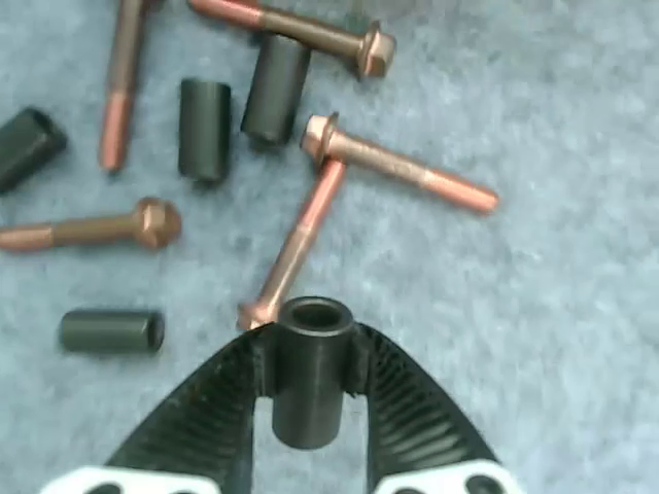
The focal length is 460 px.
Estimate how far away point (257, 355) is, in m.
0.112
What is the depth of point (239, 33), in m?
0.169
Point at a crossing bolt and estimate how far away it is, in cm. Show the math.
Pixel: (403, 164)
Edges: (305, 131), (468, 181)
Span in the image = sqrt((468 - 305)^2 + (181 - 131)^2) = 170 px
True span ≈ 6.1 cm
Distance = focal length * true span / span in the image = 460 * 6.1 / 170 = 16.5 cm
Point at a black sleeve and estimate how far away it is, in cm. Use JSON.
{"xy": [306, 376], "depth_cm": 11.4}
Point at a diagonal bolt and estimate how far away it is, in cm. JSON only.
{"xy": [293, 241], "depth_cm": 17.2}
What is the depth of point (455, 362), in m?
0.184
